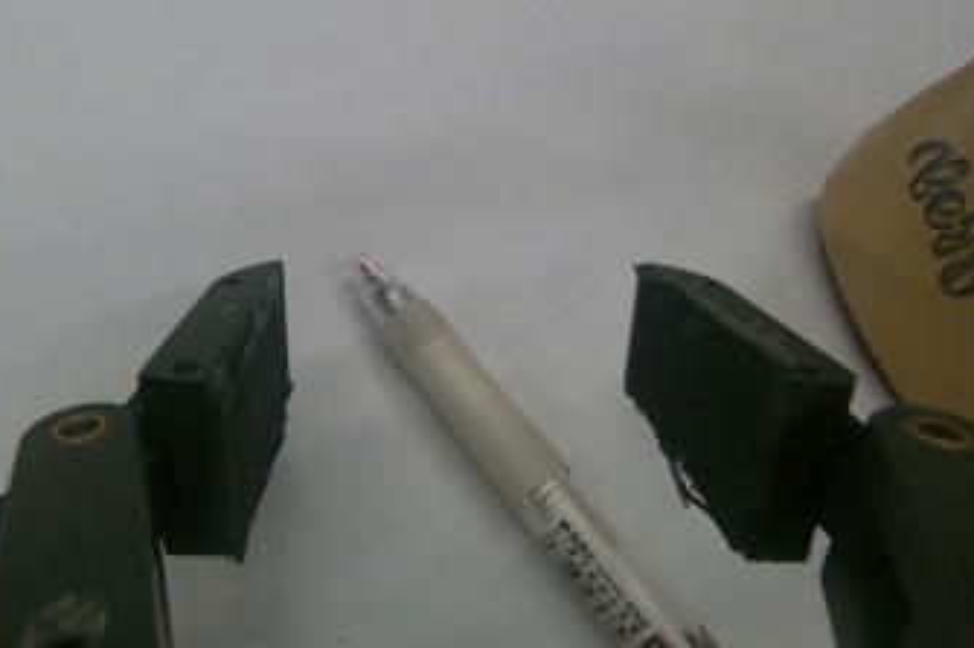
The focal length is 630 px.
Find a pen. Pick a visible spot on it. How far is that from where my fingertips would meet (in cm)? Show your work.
Where the fingertips would meet: at (451, 310), depth ≈ 11.2 cm
Pen: at (646, 620), depth ≈ 9.3 cm
Ahead = object depth − fingertip depth = 9.3 − 11.2 = -1.9 cm
Right of the fingertips ≈ 2.8 cm
Down from the fingertips ≈ 4.6 cm
Distance = √(ahead² + right² + down²) = √((-1.9)² + 2.8² + 4.6²) = 5.7 cm
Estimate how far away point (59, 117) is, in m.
0.142
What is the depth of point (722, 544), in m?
0.109
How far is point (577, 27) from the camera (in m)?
0.188
